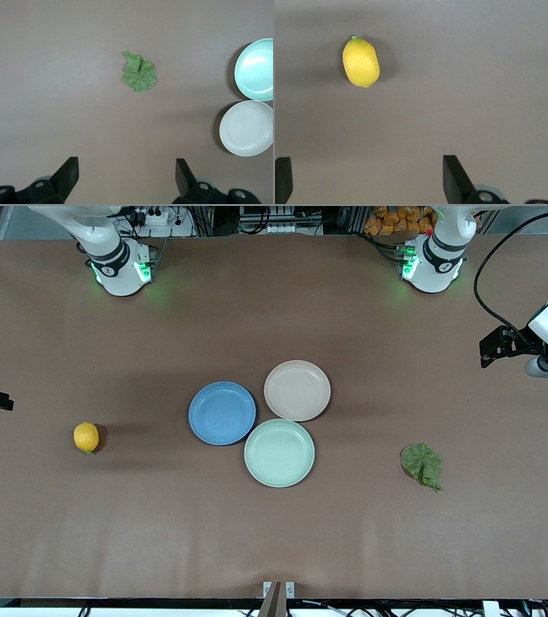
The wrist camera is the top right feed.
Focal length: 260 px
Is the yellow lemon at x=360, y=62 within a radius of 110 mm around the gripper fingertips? No.
